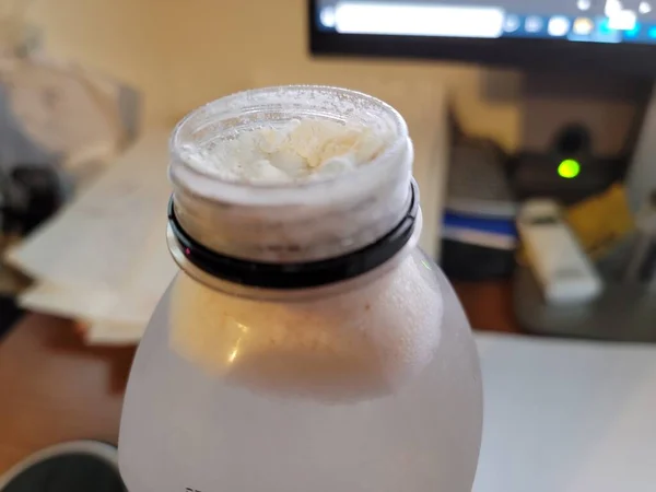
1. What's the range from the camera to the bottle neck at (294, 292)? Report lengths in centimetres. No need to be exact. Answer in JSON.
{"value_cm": 17}
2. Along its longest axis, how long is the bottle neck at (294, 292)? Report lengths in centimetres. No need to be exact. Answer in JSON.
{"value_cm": 4}
